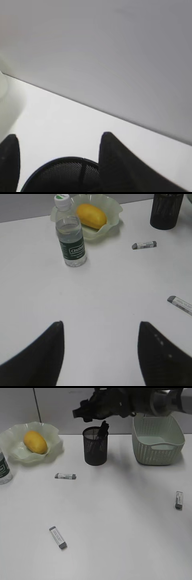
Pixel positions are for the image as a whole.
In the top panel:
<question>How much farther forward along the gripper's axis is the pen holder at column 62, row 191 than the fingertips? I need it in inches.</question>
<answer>1.4 inches</answer>
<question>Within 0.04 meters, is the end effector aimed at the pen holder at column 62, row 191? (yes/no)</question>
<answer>No</answer>
